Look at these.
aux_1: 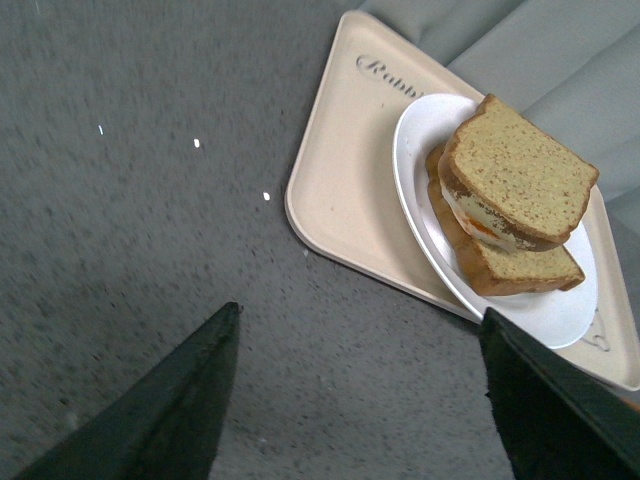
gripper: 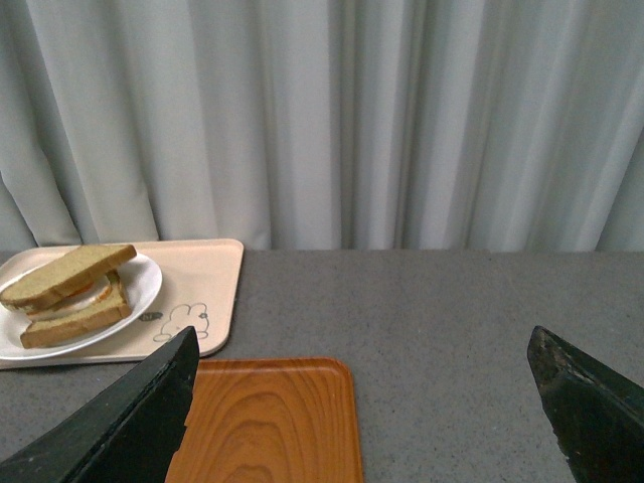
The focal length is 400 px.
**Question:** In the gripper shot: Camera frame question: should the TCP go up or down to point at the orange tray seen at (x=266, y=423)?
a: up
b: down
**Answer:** b

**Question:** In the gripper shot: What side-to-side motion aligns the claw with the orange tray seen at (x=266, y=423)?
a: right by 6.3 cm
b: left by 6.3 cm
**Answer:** b

